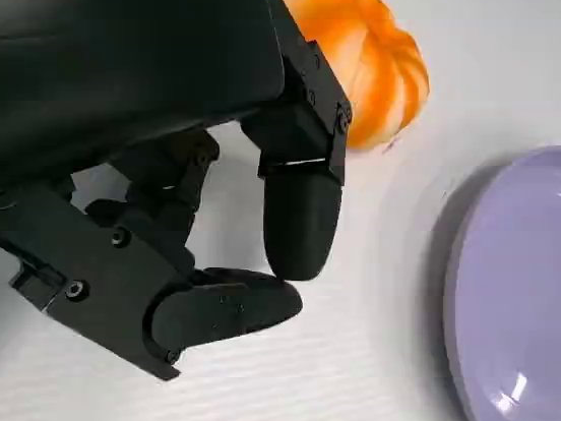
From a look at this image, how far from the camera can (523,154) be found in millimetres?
229

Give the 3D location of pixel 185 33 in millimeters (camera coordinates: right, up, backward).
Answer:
(-16, 30, -68)

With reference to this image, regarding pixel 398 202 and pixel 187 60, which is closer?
pixel 187 60

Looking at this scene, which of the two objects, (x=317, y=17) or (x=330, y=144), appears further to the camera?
(x=317, y=17)

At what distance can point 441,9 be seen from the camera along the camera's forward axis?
9.59 inches

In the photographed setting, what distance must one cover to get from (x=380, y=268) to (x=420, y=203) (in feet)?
0.147

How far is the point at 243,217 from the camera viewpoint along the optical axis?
18.9 centimetres

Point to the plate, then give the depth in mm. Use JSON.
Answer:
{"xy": [539, 300], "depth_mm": 238}

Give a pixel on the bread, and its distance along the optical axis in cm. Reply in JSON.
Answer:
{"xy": [371, 61], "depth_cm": 16.8}

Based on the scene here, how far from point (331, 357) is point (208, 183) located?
0.336 feet

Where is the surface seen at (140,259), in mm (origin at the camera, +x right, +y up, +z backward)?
(-29, -10, -83)

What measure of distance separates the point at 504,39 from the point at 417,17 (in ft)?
0.233

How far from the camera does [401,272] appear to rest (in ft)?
0.699

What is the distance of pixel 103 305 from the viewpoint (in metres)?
0.078

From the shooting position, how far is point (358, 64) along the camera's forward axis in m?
0.165

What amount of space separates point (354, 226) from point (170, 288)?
13.4 centimetres

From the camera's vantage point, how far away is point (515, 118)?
254 mm

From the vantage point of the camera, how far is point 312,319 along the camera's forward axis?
19.4cm

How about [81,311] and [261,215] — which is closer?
[81,311]
